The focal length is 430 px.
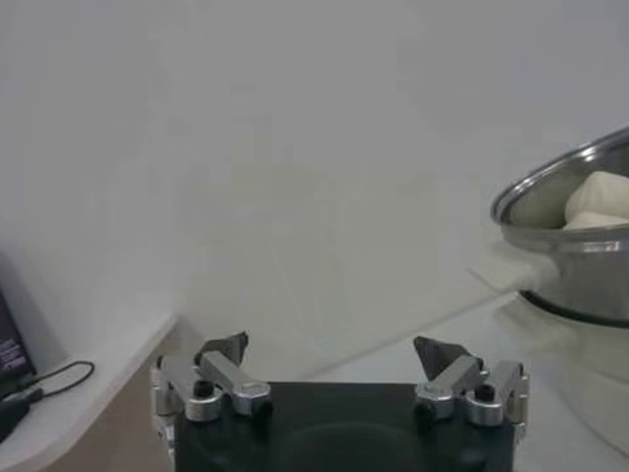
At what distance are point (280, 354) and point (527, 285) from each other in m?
0.51

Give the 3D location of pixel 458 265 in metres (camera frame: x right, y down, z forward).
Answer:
(0.239, 0.048, 0.708)

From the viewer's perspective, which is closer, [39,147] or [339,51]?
[339,51]

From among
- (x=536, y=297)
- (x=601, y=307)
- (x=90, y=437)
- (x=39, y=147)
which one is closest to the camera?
(x=601, y=307)

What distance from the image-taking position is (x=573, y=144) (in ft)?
2.20

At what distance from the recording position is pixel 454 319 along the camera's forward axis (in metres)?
0.71

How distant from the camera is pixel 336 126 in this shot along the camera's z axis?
68.4 cm

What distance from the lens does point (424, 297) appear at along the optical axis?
2.357 feet

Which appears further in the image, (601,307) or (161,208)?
(161,208)

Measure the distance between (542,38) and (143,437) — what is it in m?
0.96

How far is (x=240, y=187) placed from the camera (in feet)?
2.33

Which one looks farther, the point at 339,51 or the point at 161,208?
the point at 161,208

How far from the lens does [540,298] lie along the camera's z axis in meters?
0.36

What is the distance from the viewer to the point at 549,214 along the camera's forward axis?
0.46 meters

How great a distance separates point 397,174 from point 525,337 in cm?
38.4

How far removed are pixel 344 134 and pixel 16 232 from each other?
1.951 feet

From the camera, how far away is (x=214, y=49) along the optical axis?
67.7 cm

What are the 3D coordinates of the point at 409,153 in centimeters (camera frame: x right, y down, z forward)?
(15.1, -13.1, 68.5)

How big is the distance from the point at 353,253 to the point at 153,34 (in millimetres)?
474

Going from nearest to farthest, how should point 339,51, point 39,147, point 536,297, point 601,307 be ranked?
point 601,307 → point 536,297 → point 339,51 → point 39,147

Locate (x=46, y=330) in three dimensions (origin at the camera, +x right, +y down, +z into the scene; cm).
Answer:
(-48.9, 17.1, 77.0)

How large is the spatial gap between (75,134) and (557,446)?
31.07 inches

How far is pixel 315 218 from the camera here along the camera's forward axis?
2.328 feet
